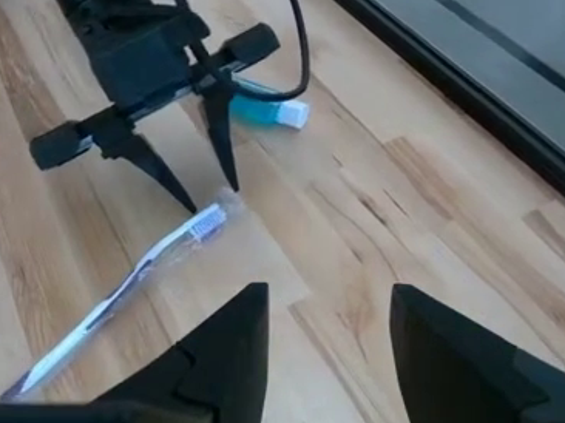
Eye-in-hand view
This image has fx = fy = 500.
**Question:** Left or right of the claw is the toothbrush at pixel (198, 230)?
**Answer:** left

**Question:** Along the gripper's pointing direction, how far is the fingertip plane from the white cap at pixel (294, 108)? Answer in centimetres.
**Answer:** 33.7

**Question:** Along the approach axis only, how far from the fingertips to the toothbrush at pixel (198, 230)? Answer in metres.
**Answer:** 0.246

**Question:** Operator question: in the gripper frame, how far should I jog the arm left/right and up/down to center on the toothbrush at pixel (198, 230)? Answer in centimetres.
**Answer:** left 7.3 / down 8.2

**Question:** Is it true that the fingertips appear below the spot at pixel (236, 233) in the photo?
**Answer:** yes

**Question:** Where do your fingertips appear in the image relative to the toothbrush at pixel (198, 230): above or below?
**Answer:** below

